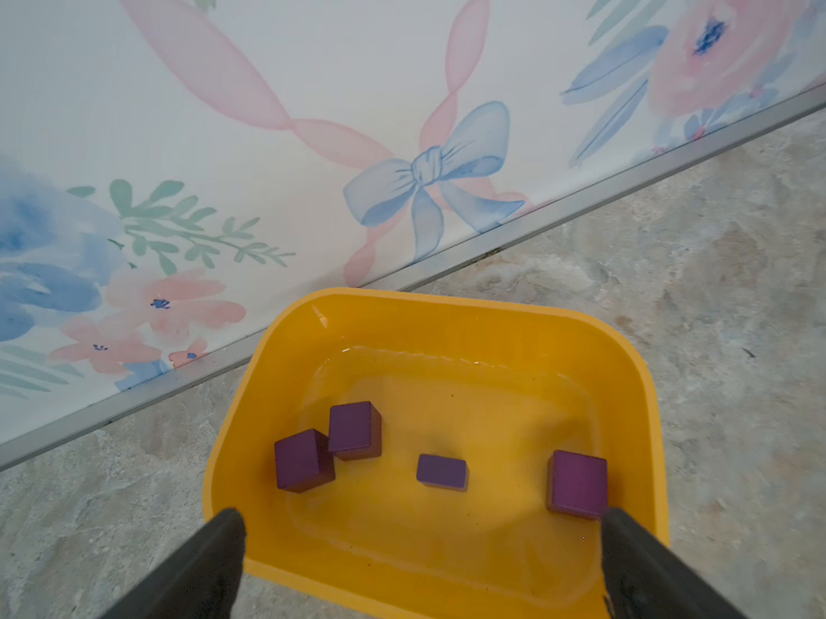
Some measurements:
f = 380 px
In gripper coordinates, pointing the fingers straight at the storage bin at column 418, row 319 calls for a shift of 0.004 m to the left and 0.040 m down.
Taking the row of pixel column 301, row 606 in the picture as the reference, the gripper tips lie above it.
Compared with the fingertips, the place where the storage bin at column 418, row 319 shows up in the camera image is higher.
